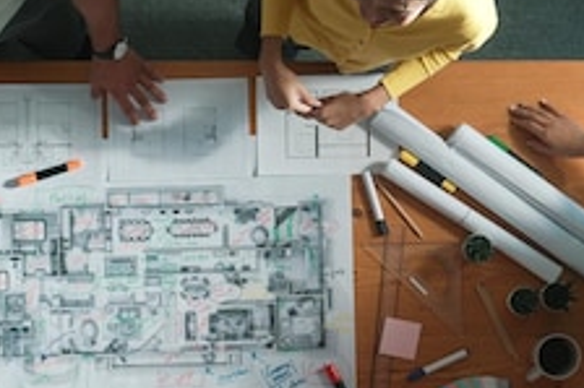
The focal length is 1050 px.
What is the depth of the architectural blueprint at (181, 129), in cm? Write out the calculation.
Edges: (105, 143), (254, 143)
Physical size across the view: about 27.7 cm
Size in the image = 254 - 105 = 149 px
Distance = focal length * physical size / size in the image = 1050 * 27.7 / 149 = 195.2 cm
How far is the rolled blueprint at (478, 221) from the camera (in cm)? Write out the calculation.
Edges: (382, 162), (562, 279)
Physical size across the view: about 39.6 cm
Size in the image = sqrt((562 - 382)^2 + (279 - 162)^2) = 215 px
Distance = focal length * physical size / size in the image = 1050 * 39.6 / 215 = 193.4 cm
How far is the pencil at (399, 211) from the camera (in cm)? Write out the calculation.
Edges: (380, 185), (422, 238)
Physical size across the view: about 12.7 cm
Size in the image = sqrt((422 - 380)^2 + (238 - 185)^2) = 68 px
Distance = focal length * physical size / size in the image = 1050 * 12.7 / 68 = 196.1 cm
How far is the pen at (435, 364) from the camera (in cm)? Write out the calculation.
Edges: (406, 379), (469, 351)
Physical size across the view: about 12.6 cm
Size in the image = sqrt((469 - 406)^2 + (379 - 351)^2) = 69 px
Distance = focal length * physical size / size in the image = 1050 * 12.6 / 69 = 191.7 cm
